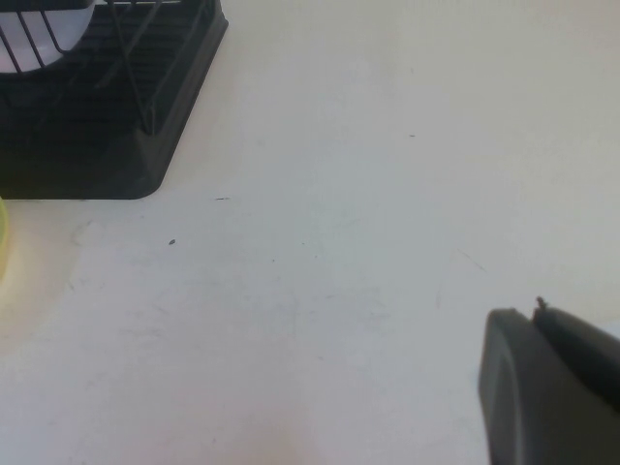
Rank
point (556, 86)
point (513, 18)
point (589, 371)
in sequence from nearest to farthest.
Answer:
point (589, 371) → point (556, 86) → point (513, 18)

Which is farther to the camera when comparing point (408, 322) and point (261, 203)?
point (261, 203)

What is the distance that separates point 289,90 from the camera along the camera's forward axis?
1.585 ft

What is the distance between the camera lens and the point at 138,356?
282 millimetres

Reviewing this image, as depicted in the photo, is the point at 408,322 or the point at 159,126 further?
the point at 159,126

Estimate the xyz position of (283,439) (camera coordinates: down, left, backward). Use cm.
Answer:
(8.3, 0.8, -24.4)

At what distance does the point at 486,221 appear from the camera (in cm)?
34.0

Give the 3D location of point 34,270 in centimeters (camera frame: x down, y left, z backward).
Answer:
(1.8, 15.1, -33.3)

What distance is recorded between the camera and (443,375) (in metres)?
0.262

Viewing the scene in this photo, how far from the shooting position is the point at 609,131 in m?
0.405

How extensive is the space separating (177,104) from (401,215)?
19.4 cm

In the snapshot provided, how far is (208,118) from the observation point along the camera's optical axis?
456mm

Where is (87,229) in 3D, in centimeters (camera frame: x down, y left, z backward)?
(-0.6, 13.1, -35.9)

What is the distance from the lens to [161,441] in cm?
24.6

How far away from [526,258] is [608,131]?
0.152 metres

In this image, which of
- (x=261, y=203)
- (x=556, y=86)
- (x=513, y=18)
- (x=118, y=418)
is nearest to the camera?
(x=118, y=418)

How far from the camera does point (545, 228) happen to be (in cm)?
33.3

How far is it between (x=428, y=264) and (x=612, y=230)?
0.106 meters

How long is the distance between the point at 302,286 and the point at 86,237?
0.139 m

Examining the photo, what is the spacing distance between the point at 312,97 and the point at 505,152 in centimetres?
16.0

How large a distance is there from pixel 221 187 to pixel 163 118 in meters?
0.070

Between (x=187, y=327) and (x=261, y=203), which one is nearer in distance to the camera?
(x=187, y=327)

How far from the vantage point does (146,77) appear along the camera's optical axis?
0.431 metres
